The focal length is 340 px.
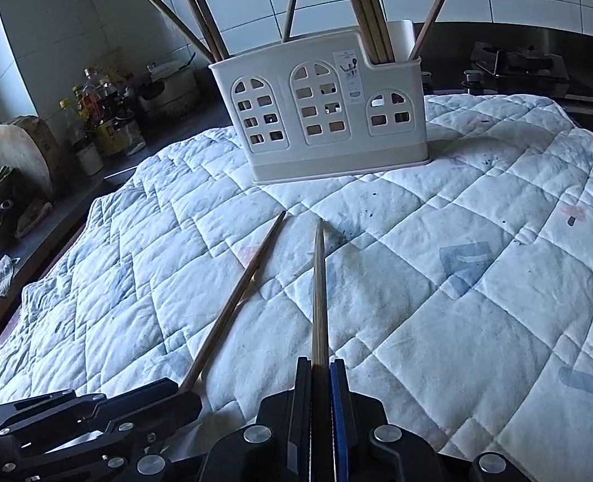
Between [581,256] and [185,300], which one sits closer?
[581,256]

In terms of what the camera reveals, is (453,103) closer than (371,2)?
No

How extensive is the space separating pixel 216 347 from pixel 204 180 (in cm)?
28.1

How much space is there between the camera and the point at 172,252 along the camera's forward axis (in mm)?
317

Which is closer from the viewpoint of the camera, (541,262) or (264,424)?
(264,424)

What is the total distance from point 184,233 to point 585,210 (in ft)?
1.25

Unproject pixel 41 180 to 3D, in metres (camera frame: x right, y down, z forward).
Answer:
(-0.710, -0.194, 0.746)

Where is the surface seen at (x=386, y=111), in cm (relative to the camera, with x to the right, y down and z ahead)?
(8.3, -12.4, 29.8)

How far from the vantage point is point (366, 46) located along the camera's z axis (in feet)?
0.84

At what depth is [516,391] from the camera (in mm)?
131

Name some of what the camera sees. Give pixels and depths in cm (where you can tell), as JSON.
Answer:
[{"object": "slanting chopstick", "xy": [237, 297], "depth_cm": 23.6}, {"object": "holder", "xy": [322, 111], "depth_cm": 30.7}, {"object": "round wooden board", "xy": [25, 150]}]

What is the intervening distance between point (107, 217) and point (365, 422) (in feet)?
1.63

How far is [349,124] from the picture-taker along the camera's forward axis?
31.2cm

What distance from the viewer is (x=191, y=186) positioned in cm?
43.8

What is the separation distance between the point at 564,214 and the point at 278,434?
0.894ft

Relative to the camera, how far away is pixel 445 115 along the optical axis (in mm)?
416

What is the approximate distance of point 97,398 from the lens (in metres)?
0.15

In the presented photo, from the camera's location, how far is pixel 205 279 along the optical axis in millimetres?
268
